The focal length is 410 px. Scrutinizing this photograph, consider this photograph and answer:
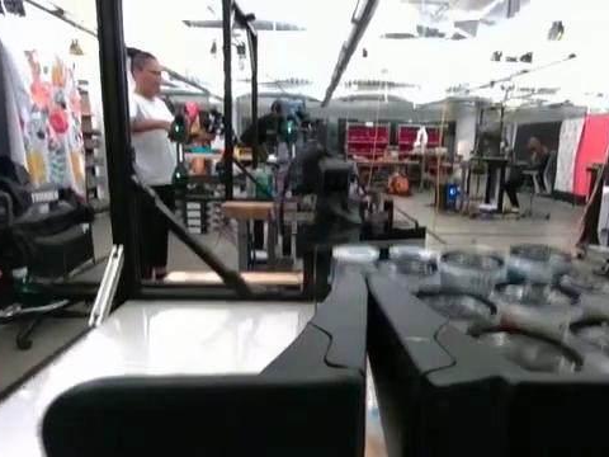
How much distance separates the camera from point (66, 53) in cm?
347.2

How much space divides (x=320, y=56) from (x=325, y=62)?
93 millimetres

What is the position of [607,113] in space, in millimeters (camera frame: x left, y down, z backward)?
(-3588, -1362, -4695)

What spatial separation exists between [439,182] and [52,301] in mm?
5065

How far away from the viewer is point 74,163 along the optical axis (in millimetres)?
3534

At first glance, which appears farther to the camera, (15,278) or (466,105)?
(466,105)

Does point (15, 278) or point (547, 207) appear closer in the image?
point (15, 278)

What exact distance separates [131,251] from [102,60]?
345 millimetres

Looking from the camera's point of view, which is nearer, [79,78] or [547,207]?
[79,78]

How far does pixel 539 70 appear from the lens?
4.963 meters

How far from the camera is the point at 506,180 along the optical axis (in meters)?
5.209

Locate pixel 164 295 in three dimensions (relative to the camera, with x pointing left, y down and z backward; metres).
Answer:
(0.271, 0.129, -0.814)

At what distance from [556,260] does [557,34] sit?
5.785 metres

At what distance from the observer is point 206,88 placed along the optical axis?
4567 mm

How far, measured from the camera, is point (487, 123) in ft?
17.107

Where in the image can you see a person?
[154,151]

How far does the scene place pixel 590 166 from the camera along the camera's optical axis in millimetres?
4612

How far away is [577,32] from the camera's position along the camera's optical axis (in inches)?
188.93
